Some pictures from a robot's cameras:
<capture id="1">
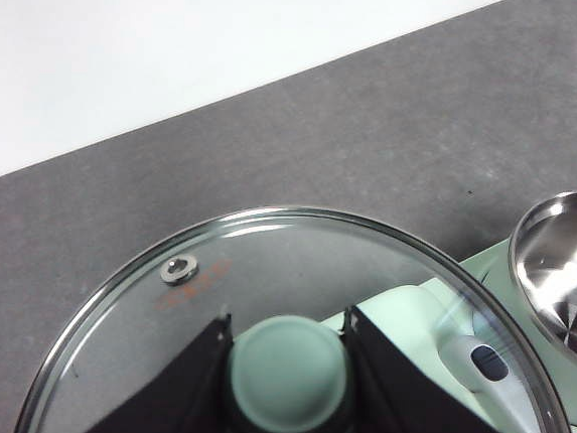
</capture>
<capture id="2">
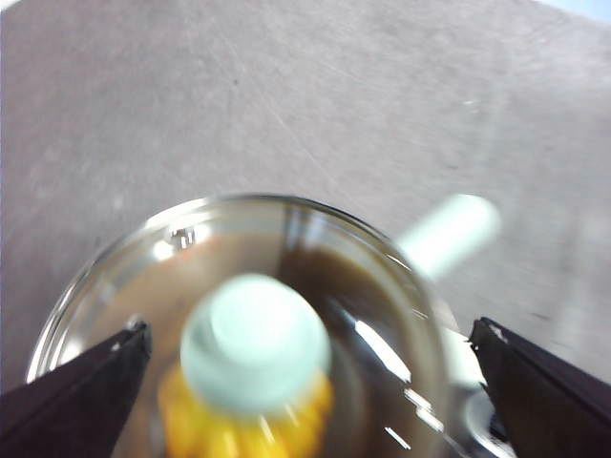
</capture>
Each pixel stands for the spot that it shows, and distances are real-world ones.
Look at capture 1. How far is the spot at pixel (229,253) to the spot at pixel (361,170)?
Roughly 40.9cm.
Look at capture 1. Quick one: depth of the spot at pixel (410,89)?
Roughly 63.9cm.
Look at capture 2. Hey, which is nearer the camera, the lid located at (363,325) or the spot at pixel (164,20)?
The lid located at (363,325).
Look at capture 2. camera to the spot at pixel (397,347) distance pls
Roughly 18.5cm.
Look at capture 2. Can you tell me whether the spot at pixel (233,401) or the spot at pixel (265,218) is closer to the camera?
The spot at pixel (233,401).
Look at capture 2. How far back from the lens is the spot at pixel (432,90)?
Roughly 48.9cm.
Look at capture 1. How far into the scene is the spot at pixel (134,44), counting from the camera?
Roughly 51.1cm.
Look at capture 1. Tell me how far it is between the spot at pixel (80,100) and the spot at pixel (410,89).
Roughly 42.7cm.
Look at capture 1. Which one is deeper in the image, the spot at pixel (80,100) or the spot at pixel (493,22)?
The spot at pixel (493,22).
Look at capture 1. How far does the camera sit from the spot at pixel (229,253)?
Roughly 16.6cm.
